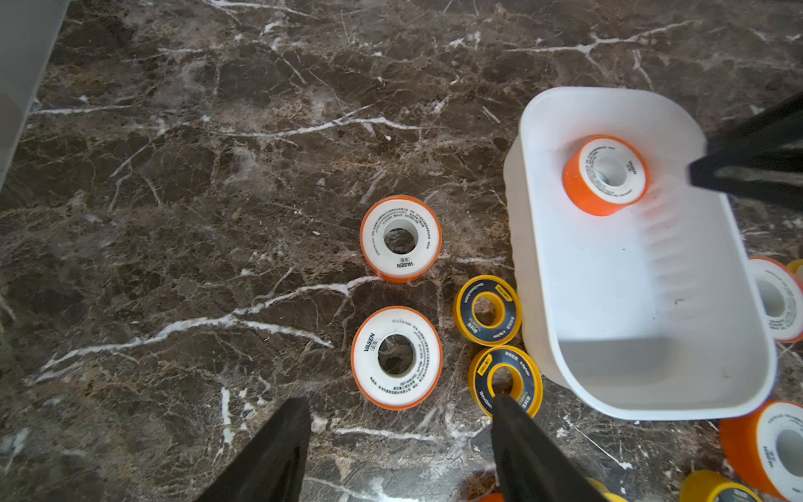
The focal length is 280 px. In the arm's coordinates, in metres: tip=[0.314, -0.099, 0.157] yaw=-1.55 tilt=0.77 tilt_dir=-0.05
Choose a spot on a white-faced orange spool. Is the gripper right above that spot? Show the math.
White-faced orange spool: at (396, 358)
Where the gripper would land: (386, 373)
Offset right in the picture: about 0.009 m
Offset up in the picture: about 0.009 m
Picture right, in the arm's axes = (cos(yaw), sin(yaw)) = (cos(-1.55), sin(-1.55)) = (0.021, -1.000)
Picture up, in the arm's axes = (-sin(yaw), cos(yaw)) = (1.000, 0.021)
Move = offset right * picture right + offset up * picture up = 0.009 * (0.021, -1.000) + 0.009 * (1.000, 0.021) = (0.009, -0.009) m
Goal = tip + move = (0.314, -0.099) + (0.009, -0.009) = (0.323, -0.108) m
Distance to move = sqrt(0.009^2 + (-0.009)^2) = 0.013 m
Lined up (within 0.02 m)? 0.013 < 0.02, so yes
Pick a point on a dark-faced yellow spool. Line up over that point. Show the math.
Dark-faced yellow spool: at (507, 379)
Where the gripper would land: (386, 373)
Offset right in the picture: about 0.104 m
Offset up in the picture: about -0.007 m
Picture right, in the arm's axes = (cos(yaw), sin(yaw)) = (cos(-1.55), sin(-1.55)) = (0.021, -1.000)
Picture up, in the arm's axes = (-sin(yaw), cos(yaw)) = (1.000, 0.021)
Move = offset right * picture right + offset up * picture up = 0.104 * (0.021, -1.000) + (-0.007) * (1.000, 0.021) = (-0.005, -0.104) m
Goal = tip + move = (0.314, -0.099) + (-0.005, -0.104) = (0.309, -0.203) m
Distance to move = sqrt((-0.005)^2 + (-0.104)^2) = 0.104 m
Lined up before moving (within 0.02 m)? 0.104 >= 0.02, so no
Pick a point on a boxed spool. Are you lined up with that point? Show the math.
Boxed spool: at (605, 174)
Where the gripper would land: (386, 373)
Offset right in the picture: about 0.212 m
Offset up in the picture: about 0.168 m
Picture right, in the arm's axes = (cos(yaw), sin(yaw)) = (cos(-1.55), sin(-1.55)) = (0.021, -1.000)
Picture up, in the arm's axes = (-sin(yaw), cos(yaw)) = (1.000, 0.021)
Move = offset right * picture right + offset up * picture up = 0.212 * (0.021, -1.000) + 0.168 * (1.000, 0.021) = (0.172, -0.208) m
Goal = tip + move = (0.314, -0.099) + (0.172, -0.208) = (0.486, -0.307) m
Distance to move = sqrt(0.172^2 + (-0.208)^2) = 0.270 m
Lined up (within 0.02 m)? 0.270 >= 0.02, so no
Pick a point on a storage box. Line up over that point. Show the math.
Storage box: at (534, 268)
Where the gripper would land: (386, 373)
Offset right in the picture: about 0.107 m
Offset up in the picture: about 0.070 m
Picture right, in the arm's axes = (cos(yaw), sin(yaw)) = (cos(-1.55), sin(-1.55)) = (0.021, -1.000)
Picture up, in the arm's axes = (-sin(yaw), cos(yaw)) = (1.000, 0.021)
Move = offset right * picture right + offset up * picture up = 0.107 * (0.021, -1.000) + 0.070 * (1.000, 0.021) = (0.072, -0.106) m
Goal = tip + move = (0.314, -0.099) + (0.072, -0.106) = (0.386, -0.205) m
Distance to move = sqrt(0.072^2 + (-0.106)^2) = 0.128 m
Lined up before moving (within 0.02 m)? 0.128 >= 0.02, so no
